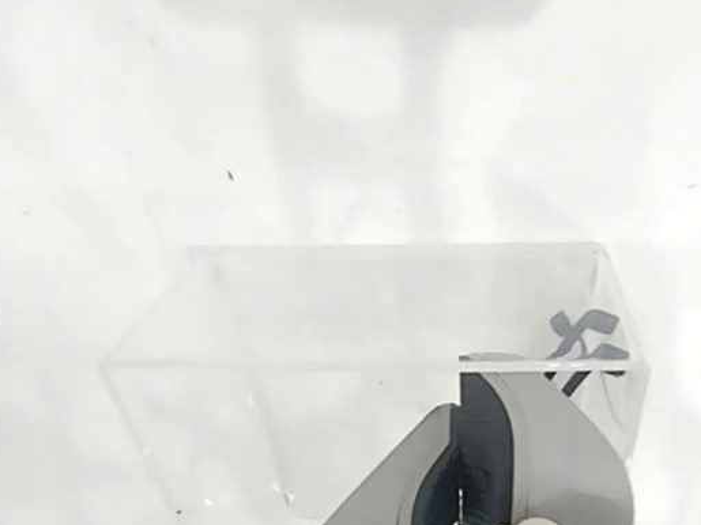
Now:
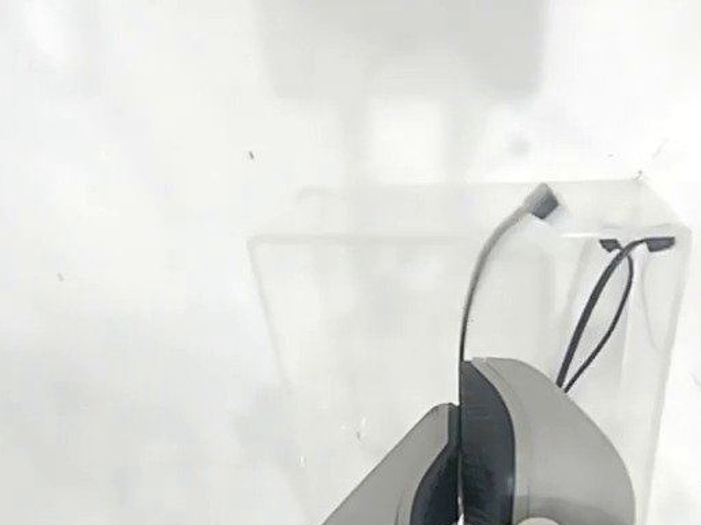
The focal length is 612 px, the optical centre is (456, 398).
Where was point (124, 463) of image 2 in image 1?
[85, 505]
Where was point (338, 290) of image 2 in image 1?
[327, 330]
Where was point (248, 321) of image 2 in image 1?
[220, 363]
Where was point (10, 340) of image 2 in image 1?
out of view
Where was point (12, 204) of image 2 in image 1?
out of view
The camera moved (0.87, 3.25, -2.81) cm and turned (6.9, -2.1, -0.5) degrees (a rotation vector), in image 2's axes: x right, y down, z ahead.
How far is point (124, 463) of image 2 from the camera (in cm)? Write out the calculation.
Match in image 1: (85, 505)
Lens distortion: small
With the camera's turn undone = (85, 505) rotated by (-6.9, 2.1, 0.5) degrees = (104, 577)
Shift in y = 577 - 463 = 114 px
Pixels from centre = 577 - 398 = 179 px
Depth = (focal length · move down - pixels from centre · move ahead) / shift = (612 · 3.25 - 179 · (-2.81)) / 114 = (1989 - (-502.99)) / 114 = 2491.99 / 114 = 21.9 cm
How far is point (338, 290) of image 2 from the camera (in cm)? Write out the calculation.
Match in image 1: (327, 330)
Lens distortion: small
With the camera's turn undone = (327, 330) rotated by (-6.9, 2.1, 0.5) degrees = (351, 403)
Shift in y = 403 - 290 = 113 px
Pixels from centre = 403 - 398 = 5 px
Depth = (focal length · move down - pixels from centre · move ahead) / shift = (612 · 3.25 - 5 · (-2.81)) / 113 = (1989 - (-14.05)) / 113 = 2003.05 / 113 = 17.7 cm
